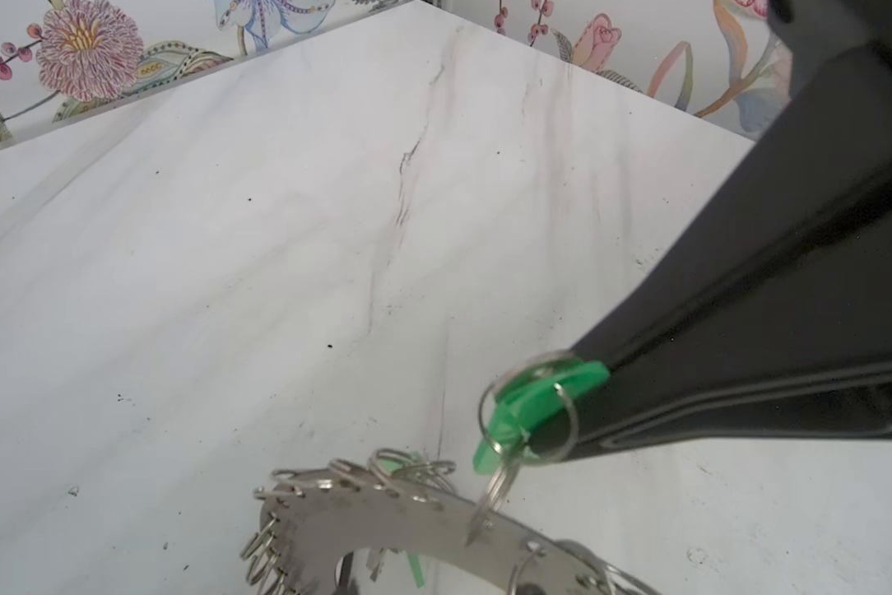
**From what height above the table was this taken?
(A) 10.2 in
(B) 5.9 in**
A

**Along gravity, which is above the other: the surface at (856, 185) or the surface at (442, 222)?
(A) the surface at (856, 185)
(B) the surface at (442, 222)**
A

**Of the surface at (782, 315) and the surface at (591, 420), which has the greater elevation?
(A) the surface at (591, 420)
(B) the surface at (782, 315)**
B

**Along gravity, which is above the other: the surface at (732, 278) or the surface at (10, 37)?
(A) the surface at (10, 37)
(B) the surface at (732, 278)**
B

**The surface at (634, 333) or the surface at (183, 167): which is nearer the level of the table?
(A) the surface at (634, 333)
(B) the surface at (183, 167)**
B

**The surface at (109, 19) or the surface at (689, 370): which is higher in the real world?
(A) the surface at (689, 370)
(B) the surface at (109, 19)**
A

